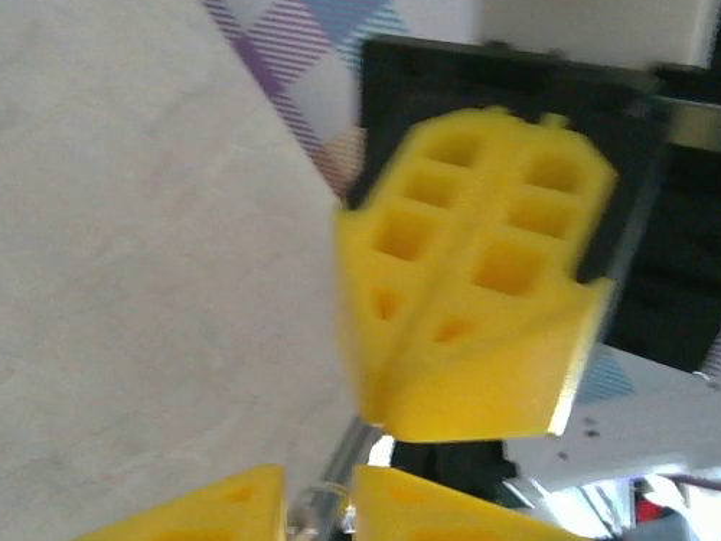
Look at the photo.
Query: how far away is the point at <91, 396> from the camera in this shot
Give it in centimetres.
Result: 36.6
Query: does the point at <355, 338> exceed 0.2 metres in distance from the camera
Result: no
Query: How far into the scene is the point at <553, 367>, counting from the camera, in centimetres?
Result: 9.4
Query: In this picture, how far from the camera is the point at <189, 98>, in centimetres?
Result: 56.8
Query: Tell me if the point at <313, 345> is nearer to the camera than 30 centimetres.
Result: no
